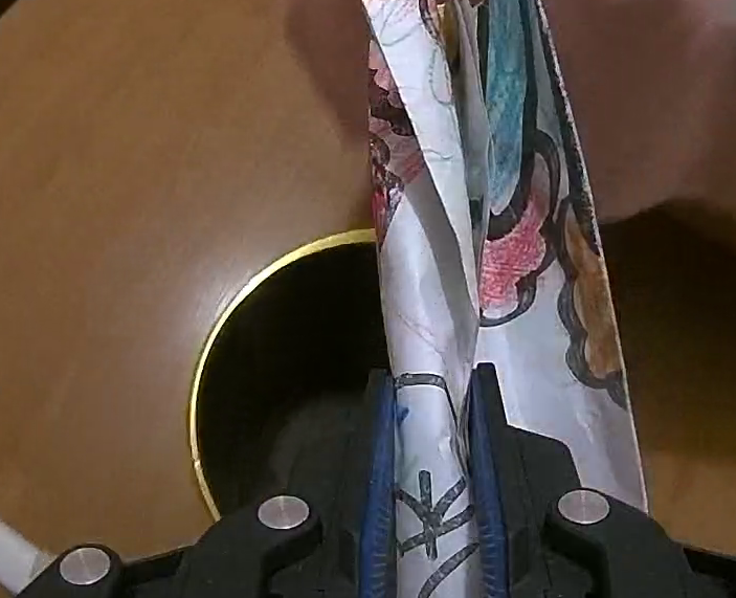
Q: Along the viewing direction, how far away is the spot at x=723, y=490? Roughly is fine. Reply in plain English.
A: The spot at x=723, y=490 is at a depth of 0.61 m.
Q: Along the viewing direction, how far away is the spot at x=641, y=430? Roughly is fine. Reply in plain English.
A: The spot at x=641, y=430 is at a depth of 0.62 m.
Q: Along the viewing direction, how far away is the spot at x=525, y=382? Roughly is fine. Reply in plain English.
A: The spot at x=525, y=382 is at a depth of 0.13 m.
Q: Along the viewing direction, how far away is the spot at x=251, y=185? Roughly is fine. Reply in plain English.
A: The spot at x=251, y=185 is at a depth of 0.67 m.
